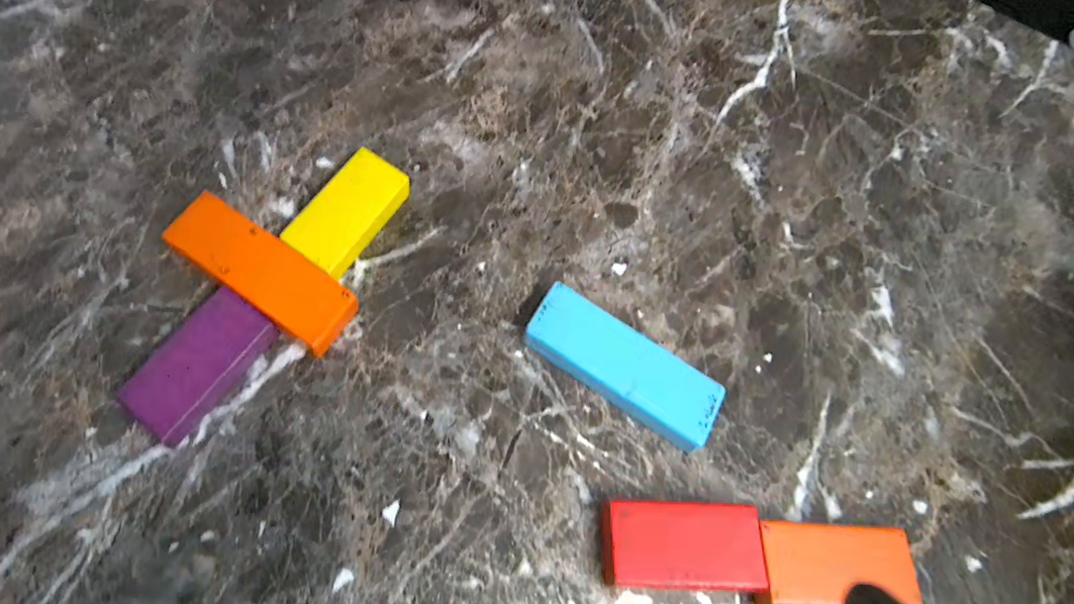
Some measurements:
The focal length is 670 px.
Check the length of the cyan block at (625,362). Give it in meters.
=> about 0.087 m
How wide must the gripper open to fit around the cyan block at (625,362) in meters?
=> about 0.032 m
I want to know how far the cyan block at (625,362) is from the camera. Give it in meters.
=> about 0.291 m
